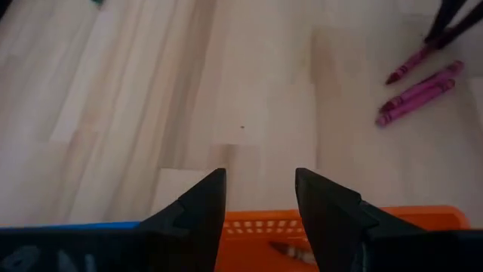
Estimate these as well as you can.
[request] Sideways and up-down adjustment to point the claw at the pink crayon at (441, 87), in inches? Leave out the unit. Count left and up as positive.
[reply] [-6.7, 0.9]
[request] In this picture, how far from the camera is the magenta crayon at (453, 69), in inches? Leave out the unit.
[reply] 8.9
[request] how far is the pink crayon at (441, 87) in front of gripper along the direction its pointing
Use inches. Leave out the unit.
[reply] 5.0
[request] you need to point at the magenta crayon at (453, 69) - up or down in your camera picture?
[reply] up
[request] In the photo, does the magenta crayon at (453, 69) appear to the left of the hand? True or false?
[reply] False
